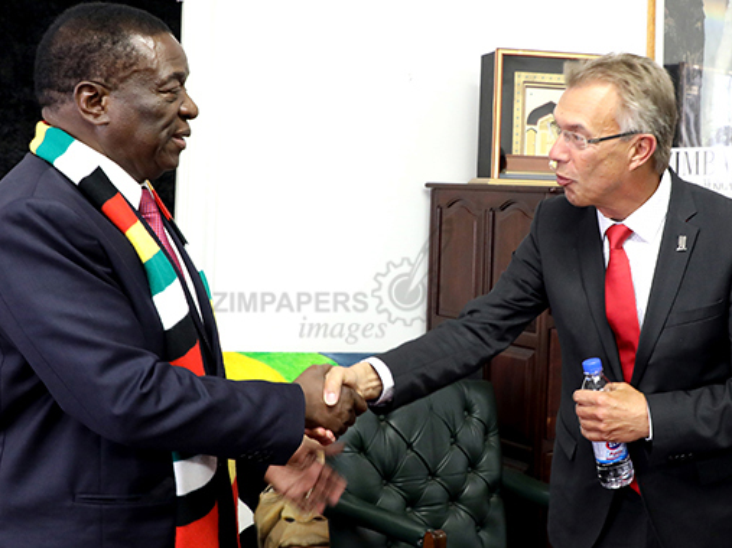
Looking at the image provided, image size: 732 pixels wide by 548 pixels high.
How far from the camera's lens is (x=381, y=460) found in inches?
122

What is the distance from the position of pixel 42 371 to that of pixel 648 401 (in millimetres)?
1261

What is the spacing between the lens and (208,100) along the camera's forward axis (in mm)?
3498

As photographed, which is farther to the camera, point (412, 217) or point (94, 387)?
point (412, 217)

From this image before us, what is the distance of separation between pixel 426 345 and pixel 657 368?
657mm

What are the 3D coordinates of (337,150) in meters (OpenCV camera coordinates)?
(-0.13, -0.54, 3.73)

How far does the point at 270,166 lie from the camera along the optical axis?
3.63 m

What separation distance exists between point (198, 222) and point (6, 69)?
3.00ft

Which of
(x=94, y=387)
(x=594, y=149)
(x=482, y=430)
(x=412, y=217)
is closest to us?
(x=94, y=387)

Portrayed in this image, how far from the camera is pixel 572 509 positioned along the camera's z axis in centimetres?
208

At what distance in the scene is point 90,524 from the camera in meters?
1.43

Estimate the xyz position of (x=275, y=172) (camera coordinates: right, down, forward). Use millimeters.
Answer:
(-388, -435, 3640)

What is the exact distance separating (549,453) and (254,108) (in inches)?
72.6

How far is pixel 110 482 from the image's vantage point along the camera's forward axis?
4.77ft

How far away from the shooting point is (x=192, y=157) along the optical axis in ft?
11.5

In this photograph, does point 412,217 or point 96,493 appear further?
point 412,217

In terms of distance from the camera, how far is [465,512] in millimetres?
3144

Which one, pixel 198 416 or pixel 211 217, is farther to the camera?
pixel 211 217

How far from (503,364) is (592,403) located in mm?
1662

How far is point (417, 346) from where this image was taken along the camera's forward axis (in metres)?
2.36

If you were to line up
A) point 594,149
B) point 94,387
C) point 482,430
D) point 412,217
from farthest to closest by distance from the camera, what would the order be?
point 412,217 > point 482,430 > point 594,149 > point 94,387

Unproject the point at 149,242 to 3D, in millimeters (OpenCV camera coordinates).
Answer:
(-388, -56, 1533)

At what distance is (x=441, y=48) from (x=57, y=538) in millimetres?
2928
